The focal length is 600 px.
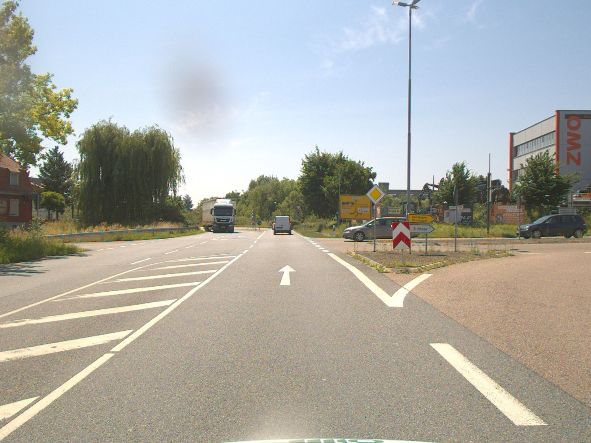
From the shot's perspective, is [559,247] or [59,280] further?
[559,247]

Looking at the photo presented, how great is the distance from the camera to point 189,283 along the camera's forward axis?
14.2 meters

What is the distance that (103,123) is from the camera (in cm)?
7967

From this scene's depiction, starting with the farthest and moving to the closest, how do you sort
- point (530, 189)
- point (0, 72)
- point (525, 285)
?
1. point (530, 189)
2. point (0, 72)
3. point (525, 285)

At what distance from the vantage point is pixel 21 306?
10852mm

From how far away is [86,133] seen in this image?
77083mm

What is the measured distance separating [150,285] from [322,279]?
421 centimetres

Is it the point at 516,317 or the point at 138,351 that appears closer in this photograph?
the point at 138,351

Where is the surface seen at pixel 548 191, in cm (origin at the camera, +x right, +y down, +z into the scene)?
(2217, -252, 5190)

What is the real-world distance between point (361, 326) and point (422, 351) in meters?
1.71

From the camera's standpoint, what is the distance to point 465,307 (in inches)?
409

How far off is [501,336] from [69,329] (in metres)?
5.97

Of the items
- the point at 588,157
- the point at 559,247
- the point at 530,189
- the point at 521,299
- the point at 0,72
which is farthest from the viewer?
the point at 588,157

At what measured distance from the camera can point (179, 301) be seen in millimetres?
11155

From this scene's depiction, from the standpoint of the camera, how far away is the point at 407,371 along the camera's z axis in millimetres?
6104

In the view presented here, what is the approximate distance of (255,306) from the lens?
10.4 meters

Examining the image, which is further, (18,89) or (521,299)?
(18,89)

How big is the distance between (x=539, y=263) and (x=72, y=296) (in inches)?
618

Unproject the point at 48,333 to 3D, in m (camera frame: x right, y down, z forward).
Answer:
(-3.40, 1.47, 8.28)

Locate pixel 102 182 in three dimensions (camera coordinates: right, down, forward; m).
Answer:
(-25.37, -4.90, 78.76)

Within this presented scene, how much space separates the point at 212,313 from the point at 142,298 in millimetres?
2413

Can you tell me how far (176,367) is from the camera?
6379mm

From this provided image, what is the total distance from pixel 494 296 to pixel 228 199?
6341 cm
